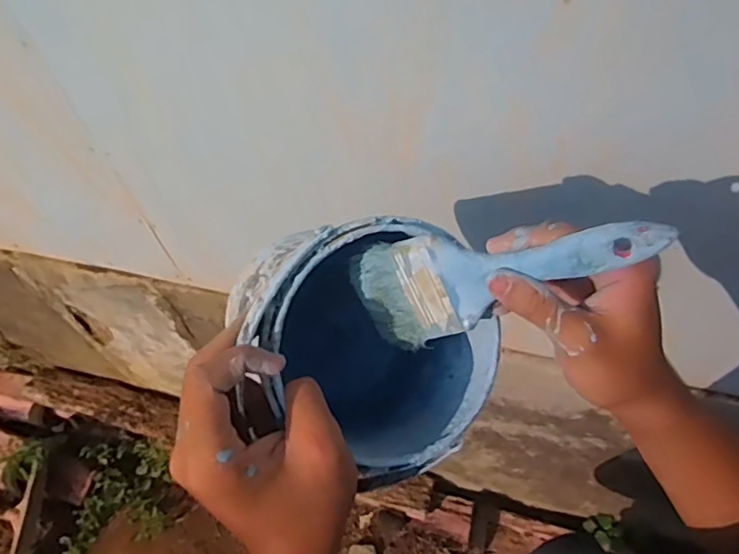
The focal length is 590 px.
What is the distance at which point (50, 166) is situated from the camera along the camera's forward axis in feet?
2.955

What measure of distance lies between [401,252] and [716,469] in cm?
24.8

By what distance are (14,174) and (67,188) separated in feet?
0.274

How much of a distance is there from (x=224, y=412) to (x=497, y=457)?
3.530 ft

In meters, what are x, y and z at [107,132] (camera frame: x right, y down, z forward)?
(-0.331, -0.185, 0.777)

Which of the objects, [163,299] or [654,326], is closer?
[654,326]

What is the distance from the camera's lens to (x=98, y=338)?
1.419 metres

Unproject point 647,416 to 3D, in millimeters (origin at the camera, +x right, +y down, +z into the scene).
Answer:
(170, 85, 348)

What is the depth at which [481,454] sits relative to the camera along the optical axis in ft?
4.163

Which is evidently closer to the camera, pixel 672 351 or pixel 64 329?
pixel 672 351

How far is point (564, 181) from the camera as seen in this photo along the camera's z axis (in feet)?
1.986

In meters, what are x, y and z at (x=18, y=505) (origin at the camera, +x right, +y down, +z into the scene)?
(-0.894, 0.584, 1.635)

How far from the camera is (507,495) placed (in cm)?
144.8

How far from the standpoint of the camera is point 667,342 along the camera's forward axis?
0.779m

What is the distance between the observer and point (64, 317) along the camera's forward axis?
52.83 inches

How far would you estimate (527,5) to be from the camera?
471 millimetres

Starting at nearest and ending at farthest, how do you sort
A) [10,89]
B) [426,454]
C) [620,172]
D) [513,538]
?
1. [426,454]
2. [620,172]
3. [10,89]
4. [513,538]

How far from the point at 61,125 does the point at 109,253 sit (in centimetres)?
32.4

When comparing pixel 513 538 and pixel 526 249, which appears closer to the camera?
pixel 526 249

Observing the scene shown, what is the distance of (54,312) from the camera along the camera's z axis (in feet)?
4.404

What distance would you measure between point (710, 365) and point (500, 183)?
427 millimetres

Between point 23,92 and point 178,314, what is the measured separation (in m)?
0.507

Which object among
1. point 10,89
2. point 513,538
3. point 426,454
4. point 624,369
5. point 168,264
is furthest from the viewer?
point 513,538
